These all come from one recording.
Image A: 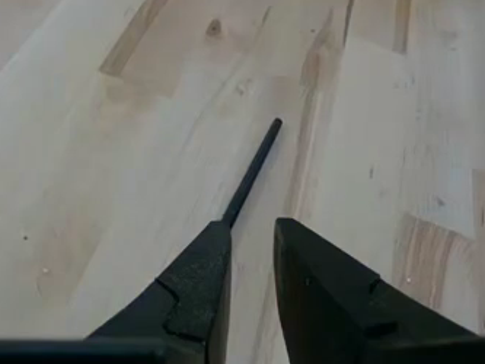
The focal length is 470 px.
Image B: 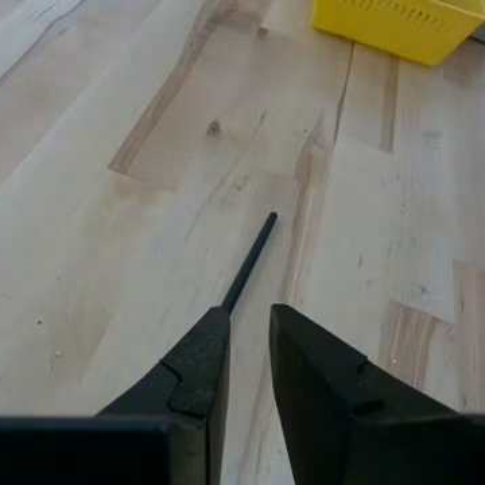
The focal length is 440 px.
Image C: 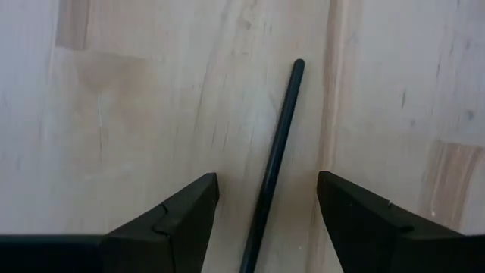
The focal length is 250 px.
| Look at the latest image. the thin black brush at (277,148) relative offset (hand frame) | right 3 mm / up 16 mm / back 1 mm |
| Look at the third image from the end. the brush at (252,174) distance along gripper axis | 121 mm |
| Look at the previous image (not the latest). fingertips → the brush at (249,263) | 126 mm |
